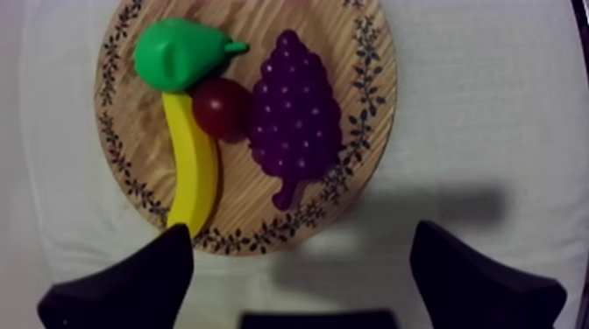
camera depth of the pear at (179,54) (metres):
0.258
est. distance the pear at (179,54) to the wooden board at (372,62) (metres):
0.157
Euclidean distance the small red fruit at (221,108) to the banana at (195,167) (metres):
0.057
range to the banana at (195,167) (metres):
0.283
the wooden board at (372,62) range from camera (metres):
0.257
